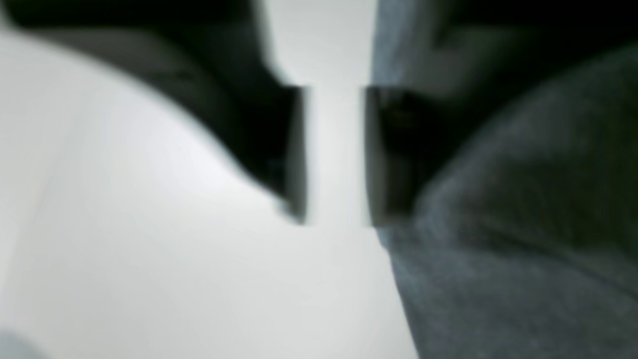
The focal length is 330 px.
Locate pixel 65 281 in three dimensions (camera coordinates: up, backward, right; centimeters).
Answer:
(-7.6, -27.2, -19.1)

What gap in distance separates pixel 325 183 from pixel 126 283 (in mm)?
163

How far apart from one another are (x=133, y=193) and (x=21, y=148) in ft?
0.427

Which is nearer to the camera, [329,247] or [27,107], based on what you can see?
[329,247]

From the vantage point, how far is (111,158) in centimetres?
25.8

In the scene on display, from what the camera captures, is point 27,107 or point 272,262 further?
point 27,107

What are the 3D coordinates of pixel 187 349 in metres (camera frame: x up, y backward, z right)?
(-0.109, -0.228, -0.084)

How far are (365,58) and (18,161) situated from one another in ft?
0.989

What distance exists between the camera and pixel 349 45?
0.630 ft

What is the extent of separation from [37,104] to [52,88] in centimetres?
2.0

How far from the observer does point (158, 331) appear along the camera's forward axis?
23.7cm

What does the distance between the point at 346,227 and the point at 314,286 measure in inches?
1.56

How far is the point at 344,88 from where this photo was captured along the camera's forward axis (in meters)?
0.192

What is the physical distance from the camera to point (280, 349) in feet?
0.667

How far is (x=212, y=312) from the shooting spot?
0.727ft

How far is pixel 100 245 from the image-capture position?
10.19 inches

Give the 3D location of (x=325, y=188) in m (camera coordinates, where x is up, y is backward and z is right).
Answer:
(-0.005, -0.195, 0.004)

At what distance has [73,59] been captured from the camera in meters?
0.277

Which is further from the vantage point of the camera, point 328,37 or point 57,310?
point 57,310

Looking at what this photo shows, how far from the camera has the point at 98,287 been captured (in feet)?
0.847

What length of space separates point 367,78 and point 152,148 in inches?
6.23
